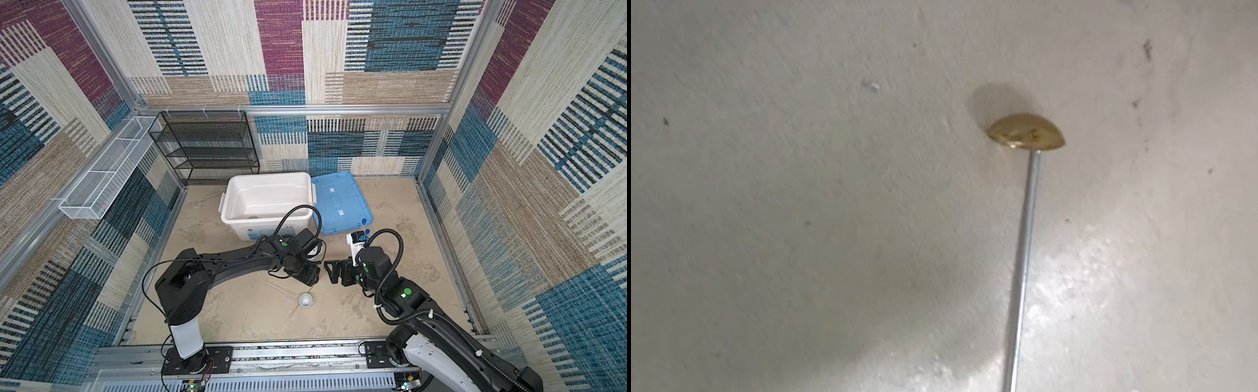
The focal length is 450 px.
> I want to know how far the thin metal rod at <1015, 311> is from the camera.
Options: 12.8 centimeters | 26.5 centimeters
12.8 centimeters
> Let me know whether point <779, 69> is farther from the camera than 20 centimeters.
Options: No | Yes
No
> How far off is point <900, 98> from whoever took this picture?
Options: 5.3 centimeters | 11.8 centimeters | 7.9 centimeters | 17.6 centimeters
11.8 centimeters
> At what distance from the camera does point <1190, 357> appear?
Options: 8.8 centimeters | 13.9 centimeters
13.9 centimeters
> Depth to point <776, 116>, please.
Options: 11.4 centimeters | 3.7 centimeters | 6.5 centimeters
11.4 centimeters
